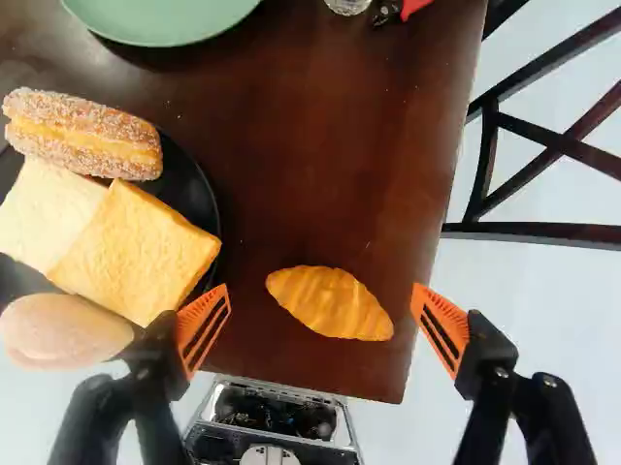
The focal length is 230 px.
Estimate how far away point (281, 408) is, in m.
0.91
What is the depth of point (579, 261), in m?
1.07
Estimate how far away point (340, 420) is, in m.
0.94
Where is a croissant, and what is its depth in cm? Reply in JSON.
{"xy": [332, 301], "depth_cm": 21.8}
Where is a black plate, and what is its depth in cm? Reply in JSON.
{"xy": [202, 178], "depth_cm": 23.5}
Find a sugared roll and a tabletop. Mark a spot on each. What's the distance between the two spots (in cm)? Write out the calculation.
Sugared roll: pixel (82, 135), depth ≈ 18.1 cm
Tabletop: pixel (320, 174), depth ≈ 26.1 cm
Difference in the image plane ≈ 19.0 cm
Depth difference = 26.1 - 18.1 = 8.0 cm
Distance = sqrt(difference in the image plane^2 + depth difference^2) = sqrt(19.0^2 + 8.0^2) = 20.6 cm
